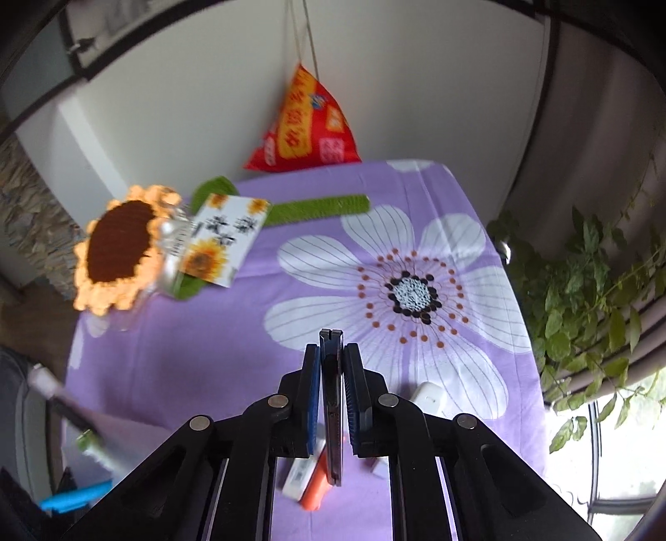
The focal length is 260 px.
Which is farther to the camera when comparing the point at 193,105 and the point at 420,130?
the point at 420,130

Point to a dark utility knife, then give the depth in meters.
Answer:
(332, 400), 0.112 meters

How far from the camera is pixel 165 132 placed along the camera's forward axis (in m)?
0.415

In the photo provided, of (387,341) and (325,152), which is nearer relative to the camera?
(387,341)

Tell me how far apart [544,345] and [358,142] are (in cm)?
56.0

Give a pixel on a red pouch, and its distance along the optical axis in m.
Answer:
[308,125], 0.347 m

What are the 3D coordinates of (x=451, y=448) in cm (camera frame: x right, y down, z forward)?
(3.7, 5.4, 5.9)

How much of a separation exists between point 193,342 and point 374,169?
0.304 metres

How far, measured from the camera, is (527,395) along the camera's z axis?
0.505 feet

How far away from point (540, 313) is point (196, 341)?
525 millimetres

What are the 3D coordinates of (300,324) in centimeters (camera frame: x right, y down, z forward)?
(-2.8, 4.7, 21.9)

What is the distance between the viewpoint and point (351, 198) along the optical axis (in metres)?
0.274

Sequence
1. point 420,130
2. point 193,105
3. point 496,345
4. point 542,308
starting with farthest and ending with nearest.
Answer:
point 420,130 → point 193,105 → point 542,308 → point 496,345

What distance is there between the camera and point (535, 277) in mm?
390

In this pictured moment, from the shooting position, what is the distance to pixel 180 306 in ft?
0.790

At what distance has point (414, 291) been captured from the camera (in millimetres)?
225

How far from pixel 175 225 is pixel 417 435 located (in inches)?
10.37

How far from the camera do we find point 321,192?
0.310 m

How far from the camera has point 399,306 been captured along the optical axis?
0.219 m

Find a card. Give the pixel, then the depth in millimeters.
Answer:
(220,242), 249 millimeters
